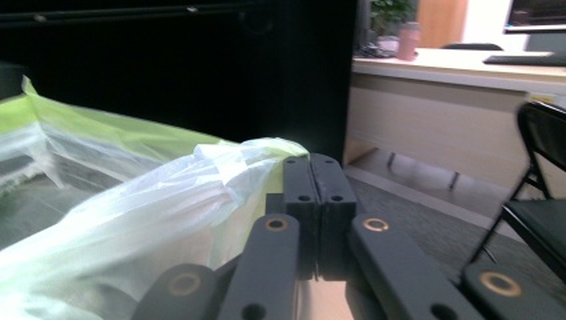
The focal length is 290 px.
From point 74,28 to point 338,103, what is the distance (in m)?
1.11

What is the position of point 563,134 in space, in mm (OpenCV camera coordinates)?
(673, -62, 687)

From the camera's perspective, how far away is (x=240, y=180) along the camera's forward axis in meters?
0.15

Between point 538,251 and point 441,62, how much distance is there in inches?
38.04

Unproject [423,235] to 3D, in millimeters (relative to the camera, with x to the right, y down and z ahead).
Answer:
(675, 357, 1369)

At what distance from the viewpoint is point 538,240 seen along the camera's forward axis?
2.563 ft

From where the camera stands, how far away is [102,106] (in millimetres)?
1200

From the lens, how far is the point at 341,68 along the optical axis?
1.34m

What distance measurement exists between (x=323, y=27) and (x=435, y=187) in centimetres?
112.4

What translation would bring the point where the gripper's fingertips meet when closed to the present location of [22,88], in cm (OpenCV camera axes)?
(-20.6, -6.2, 10.5)

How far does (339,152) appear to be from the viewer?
1.53m

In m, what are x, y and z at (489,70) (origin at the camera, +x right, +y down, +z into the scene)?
(0.849, -0.370, 1.176)

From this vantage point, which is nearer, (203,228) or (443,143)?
(203,228)

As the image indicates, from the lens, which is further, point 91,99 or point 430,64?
point 430,64

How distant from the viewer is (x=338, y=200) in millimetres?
85

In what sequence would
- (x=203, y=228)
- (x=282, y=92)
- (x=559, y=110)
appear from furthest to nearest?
(x=282, y=92) > (x=559, y=110) > (x=203, y=228)

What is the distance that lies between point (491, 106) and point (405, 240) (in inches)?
55.87

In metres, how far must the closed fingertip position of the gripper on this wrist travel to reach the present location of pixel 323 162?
0.01

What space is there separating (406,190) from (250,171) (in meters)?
1.73

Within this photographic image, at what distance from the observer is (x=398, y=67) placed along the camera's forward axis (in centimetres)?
144.3

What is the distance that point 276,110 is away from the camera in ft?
5.80

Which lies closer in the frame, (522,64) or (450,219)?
(522,64)

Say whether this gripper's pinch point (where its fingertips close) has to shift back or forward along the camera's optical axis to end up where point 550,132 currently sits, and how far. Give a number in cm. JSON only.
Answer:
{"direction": "forward", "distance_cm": 62.0}

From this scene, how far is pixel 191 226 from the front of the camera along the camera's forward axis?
0.16m

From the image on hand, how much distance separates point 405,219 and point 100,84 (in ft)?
5.02

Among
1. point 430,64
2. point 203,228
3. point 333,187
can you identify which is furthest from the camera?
point 430,64

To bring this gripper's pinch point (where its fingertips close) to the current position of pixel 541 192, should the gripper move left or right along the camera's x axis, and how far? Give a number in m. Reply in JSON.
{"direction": "right", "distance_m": 0.844}
